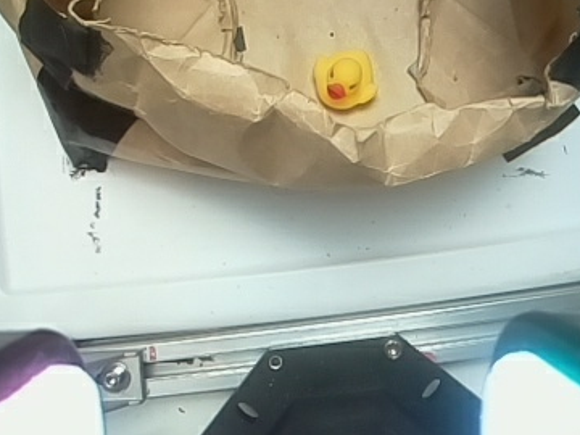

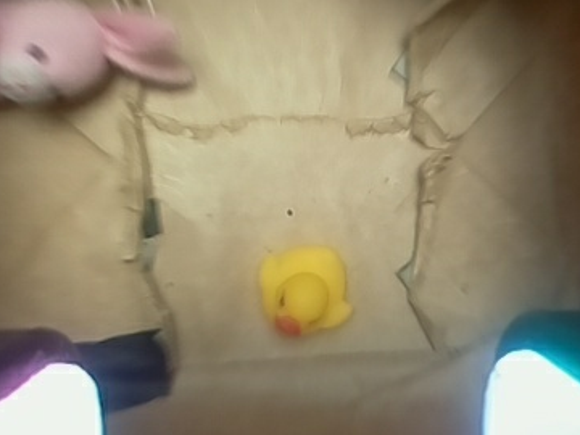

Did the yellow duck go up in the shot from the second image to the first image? yes
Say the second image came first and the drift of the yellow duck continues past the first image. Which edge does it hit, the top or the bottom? the top
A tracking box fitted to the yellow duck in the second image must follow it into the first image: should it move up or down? up
